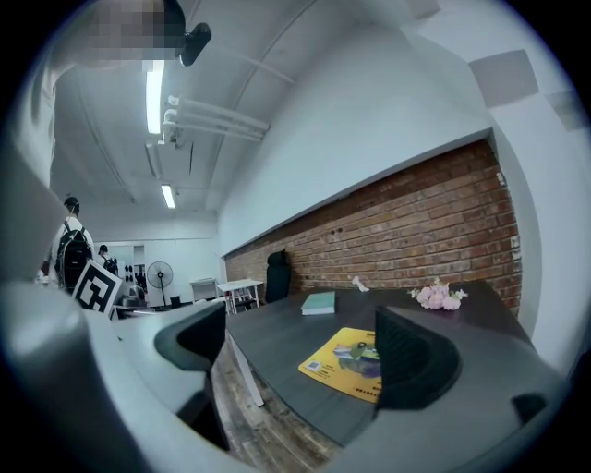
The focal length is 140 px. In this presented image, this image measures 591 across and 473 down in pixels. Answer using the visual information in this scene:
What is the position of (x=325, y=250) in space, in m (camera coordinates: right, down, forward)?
(0.235, 0.117, 1.140)

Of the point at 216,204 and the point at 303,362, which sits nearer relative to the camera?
the point at 303,362

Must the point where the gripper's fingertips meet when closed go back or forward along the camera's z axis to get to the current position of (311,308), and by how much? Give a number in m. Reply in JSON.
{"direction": "forward", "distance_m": 0.553}

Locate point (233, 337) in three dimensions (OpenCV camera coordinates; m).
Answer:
(-0.274, 0.430, 0.485)

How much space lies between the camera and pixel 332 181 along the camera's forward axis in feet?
2.950

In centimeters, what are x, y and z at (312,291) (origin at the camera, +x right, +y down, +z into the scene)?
(12.6, 45.2, 109.9)

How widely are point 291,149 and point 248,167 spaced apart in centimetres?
119.0

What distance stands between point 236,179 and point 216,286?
3.207 m

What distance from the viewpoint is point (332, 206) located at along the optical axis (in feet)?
3.508

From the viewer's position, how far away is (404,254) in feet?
2.244

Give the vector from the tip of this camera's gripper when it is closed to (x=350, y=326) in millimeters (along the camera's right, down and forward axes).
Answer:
(212, 293, 355)

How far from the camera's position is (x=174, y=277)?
3.283 m

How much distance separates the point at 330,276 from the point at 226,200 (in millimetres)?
3269

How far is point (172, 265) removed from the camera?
332.8cm

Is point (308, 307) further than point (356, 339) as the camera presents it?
Yes

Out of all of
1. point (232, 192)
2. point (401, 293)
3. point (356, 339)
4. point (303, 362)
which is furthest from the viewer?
point (232, 192)

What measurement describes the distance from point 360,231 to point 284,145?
1.175 meters

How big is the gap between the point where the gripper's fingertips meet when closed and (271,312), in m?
0.776

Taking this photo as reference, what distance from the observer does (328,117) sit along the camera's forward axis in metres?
0.882

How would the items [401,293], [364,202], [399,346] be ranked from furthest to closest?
1. [364,202]
2. [401,293]
3. [399,346]

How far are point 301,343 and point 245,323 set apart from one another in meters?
0.359

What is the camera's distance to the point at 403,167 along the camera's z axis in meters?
0.605

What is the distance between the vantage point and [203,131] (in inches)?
66.77

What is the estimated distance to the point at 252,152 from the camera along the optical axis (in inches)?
79.44

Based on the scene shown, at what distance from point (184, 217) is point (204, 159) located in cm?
258.6

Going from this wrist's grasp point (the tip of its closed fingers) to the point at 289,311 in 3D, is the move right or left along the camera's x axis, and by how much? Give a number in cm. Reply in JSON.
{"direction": "left", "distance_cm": 3.8}

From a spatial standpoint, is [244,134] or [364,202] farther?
[244,134]
